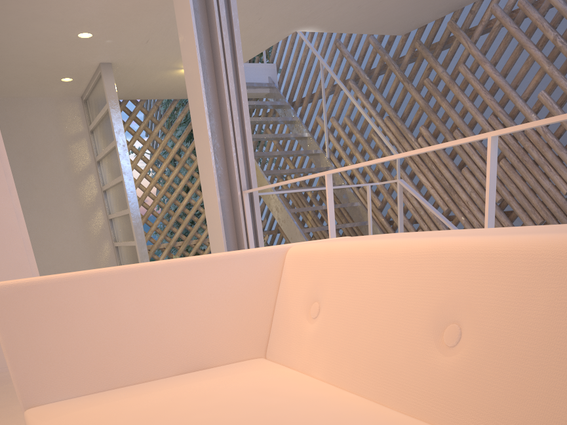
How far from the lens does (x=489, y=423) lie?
39 centimetres

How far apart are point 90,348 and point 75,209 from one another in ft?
10.5

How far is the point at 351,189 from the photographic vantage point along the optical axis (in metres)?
3.56

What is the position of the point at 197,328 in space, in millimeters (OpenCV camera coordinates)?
(-116, 144, 728)

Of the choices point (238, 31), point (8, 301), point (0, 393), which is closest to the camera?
point (8, 301)

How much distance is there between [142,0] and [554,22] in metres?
1.59

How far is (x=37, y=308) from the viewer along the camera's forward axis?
2.12ft

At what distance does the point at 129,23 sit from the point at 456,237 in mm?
2394

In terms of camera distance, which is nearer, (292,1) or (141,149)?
(292,1)

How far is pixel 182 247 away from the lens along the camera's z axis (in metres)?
4.11

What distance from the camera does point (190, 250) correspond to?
5.65m

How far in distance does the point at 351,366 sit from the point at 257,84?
368cm

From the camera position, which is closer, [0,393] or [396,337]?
[396,337]

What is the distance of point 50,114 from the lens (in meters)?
3.68

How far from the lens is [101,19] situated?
8.49ft

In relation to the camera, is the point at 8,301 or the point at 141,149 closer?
the point at 8,301

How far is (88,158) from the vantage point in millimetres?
3746

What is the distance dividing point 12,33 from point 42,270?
142cm

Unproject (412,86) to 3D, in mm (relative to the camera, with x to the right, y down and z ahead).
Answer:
(648, -575, 3177)

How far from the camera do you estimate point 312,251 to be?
2.37 feet

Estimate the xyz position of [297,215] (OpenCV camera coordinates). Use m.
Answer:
(0.10, 0.03, 4.14)

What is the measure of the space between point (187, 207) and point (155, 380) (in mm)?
4916

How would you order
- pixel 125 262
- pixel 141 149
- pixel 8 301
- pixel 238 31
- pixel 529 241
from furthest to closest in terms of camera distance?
pixel 141 149
pixel 125 262
pixel 238 31
pixel 8 301
pixel 529 241
